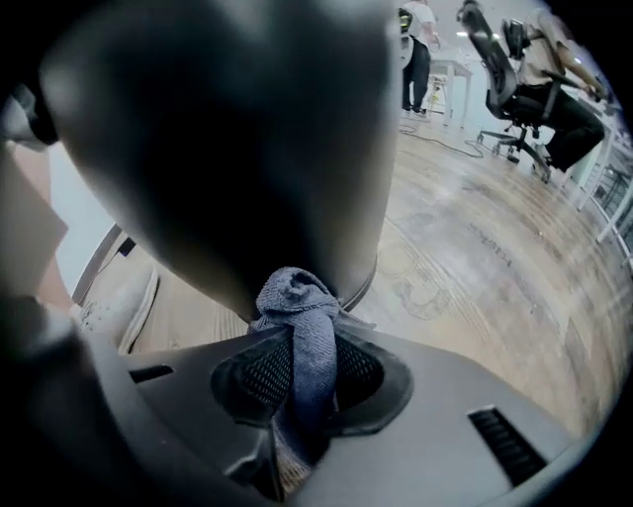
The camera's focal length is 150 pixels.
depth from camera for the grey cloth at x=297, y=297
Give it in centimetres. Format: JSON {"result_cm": 9.0}
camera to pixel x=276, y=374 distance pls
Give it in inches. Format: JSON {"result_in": 2.6}
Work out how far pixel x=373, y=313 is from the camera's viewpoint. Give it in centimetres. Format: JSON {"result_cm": 14.5}
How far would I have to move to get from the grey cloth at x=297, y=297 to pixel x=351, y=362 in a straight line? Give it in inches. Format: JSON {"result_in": 1.9}
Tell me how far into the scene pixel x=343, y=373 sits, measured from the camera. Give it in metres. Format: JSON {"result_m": 0.072}
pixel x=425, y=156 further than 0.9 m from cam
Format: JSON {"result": false}
